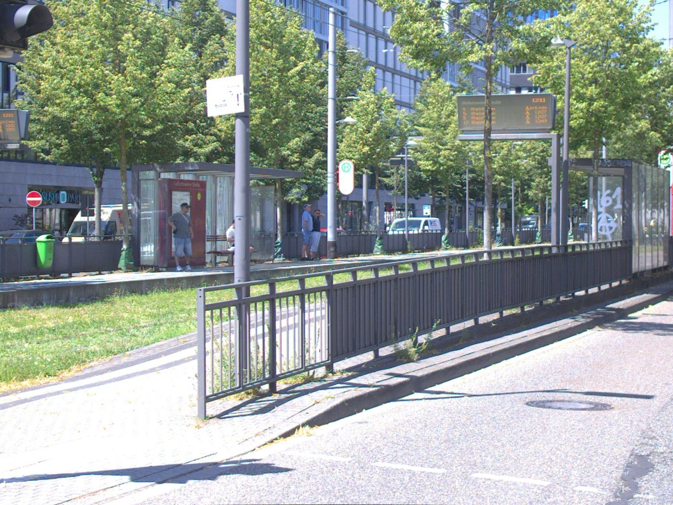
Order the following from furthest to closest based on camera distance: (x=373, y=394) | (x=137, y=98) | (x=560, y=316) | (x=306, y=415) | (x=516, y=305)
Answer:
1. (x=137, y=98)
2. (x=560, y=316)
3. (x=516, y=305)
4. (x=373, y=394)
5. (x=306, y=415)

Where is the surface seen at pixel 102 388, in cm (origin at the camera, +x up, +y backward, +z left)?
(-131, -1394, 227)

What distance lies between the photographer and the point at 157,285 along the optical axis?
99.6 feet

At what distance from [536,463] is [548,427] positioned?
186 centimetres

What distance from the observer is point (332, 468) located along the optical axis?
9.62 meters

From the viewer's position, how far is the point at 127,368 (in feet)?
51.0

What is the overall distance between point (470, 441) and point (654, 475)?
1.69m

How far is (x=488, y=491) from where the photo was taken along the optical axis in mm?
8919

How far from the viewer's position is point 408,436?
11170 millimetres

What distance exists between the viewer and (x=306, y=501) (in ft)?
27.6

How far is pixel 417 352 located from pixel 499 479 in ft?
19.1

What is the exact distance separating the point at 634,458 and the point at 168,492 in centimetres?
369

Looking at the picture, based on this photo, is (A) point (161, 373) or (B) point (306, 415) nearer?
(B) point (306, 415)

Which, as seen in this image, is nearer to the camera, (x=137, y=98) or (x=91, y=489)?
(x=91, y=489)

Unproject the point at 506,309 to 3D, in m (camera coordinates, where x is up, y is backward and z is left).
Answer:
(-0.75, -19.19, -2.26)

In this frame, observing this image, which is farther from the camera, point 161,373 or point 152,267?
point 152,267

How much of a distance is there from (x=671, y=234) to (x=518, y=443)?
23.8 m

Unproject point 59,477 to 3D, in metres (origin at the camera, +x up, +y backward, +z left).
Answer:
(-1.38, -8.91, 1.71)

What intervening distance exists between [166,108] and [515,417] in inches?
930

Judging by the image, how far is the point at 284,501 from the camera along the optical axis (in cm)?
840

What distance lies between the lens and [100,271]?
33.1 metres

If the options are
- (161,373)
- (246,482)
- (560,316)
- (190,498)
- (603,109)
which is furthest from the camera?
(603,109)

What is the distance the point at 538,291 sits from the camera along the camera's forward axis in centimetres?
2081
